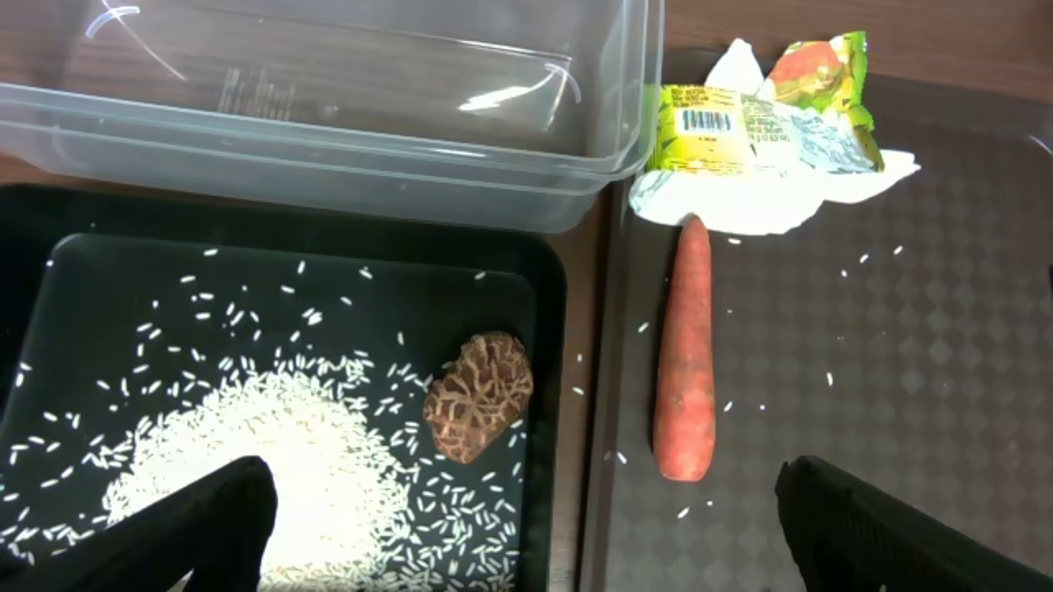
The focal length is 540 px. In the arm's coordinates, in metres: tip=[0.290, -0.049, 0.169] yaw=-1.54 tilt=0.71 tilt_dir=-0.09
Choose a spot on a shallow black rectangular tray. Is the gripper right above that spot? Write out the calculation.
Shallow black rectangular tray: at (45, 214)
Where the gripper would land: (492, 450)
Error right in the picture: about -0.217 m
Error up in the picture: about 0.108 m
Picture right, in the arm's axes = (cos(yaw), sin(yaw)) = (cos(-1.54), sin(-1.54)) = (0.031, -1.000)
Picture up, in the arm's axes = (-sin(yaw), cos(yaw)) = (1.000, 0.031)
Move = error right * picture right + error up * picture up = -0.217 * (0.031, -1.000) + 0.108 * (1.000, 0.031) = (0.101, 0.220) m
Goal = tip + move = (0.290, -0.049) + (0.101, 0.220) = (0.391, 0.171) m
Length of the move = sqrt(0.101^2 + 0.220^2) = 0.242 m
Lined up (within 0.02 m)? 0.242 >= 0.02, so no
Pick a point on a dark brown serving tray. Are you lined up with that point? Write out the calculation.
Dark brown serving tray: at (927, 329)
Where the gripper would land: (492, 450)
Error right in the picture: about 0.242 m
Error up in the picture: about 0.066 m
Picture right, in the arm's axes = (cos(yaw), sin(yaw)) = (cos(-1.54), sin(-1.54)) = (0.031, -1.000)
Picture up, in the arm's axes = (-sin(yaw), cos(yaw)) = (1.000, 0.031)
Move = error right * picture right + error up * picture up = 0.242 * (0.031, -1.000) + 0.066 * (1.000, 0.031) = (0.074, -0.240) m
Goal = tip + move = (0.290, -0.049) + (0.074, -0.240) = (0.364, -0.289) m
Length of the move = sqrt(0.074^2 + (-0.240)^2) = 0.251 m
Lined up (within 0.02 m)? 0.251 >= 0.02, so no
